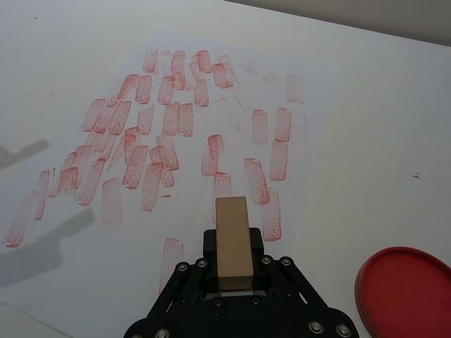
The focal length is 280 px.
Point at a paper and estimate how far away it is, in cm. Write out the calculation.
Pixel: (201, 121)
Edges: (25, 160), (301, 225)
Size in the image = √((301 − 25)² + (225 − 160)²) = 284 px
True size ≈ 20.2 cm
Depth = focal length × true size ÷ size in the image = 280 × 20.2 ÷ 284 = 19.9 cm
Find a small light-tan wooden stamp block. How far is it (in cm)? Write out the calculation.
Pixel: (235, 267)
Edges: (232, 197), (236, 290)
Size in the image = √((236 − 232)² + (290 − 197)²) = 93 px
True size ≈ 5.1 cm
Depth = focal length × true size ÷ size in the image = 280 × 5.1 ÷ 93 = 15.4 cm
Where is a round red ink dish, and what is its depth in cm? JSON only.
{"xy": [403, 283], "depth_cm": 14.9}
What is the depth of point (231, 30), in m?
0.265
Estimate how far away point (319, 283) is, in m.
0.157
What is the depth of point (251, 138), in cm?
20.7
